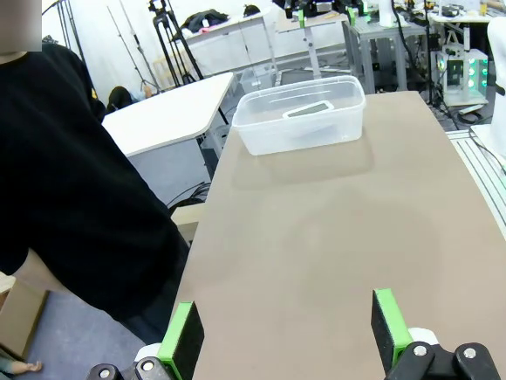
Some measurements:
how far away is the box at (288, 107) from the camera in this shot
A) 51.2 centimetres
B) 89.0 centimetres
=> B
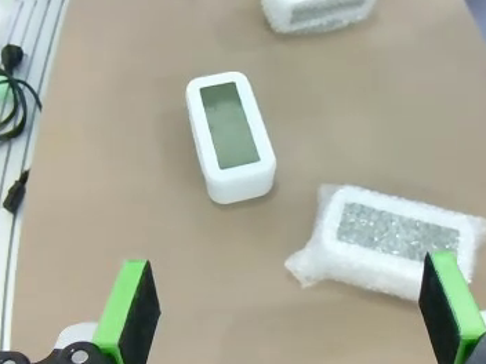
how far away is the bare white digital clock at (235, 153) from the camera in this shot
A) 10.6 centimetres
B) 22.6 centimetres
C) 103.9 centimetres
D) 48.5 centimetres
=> D
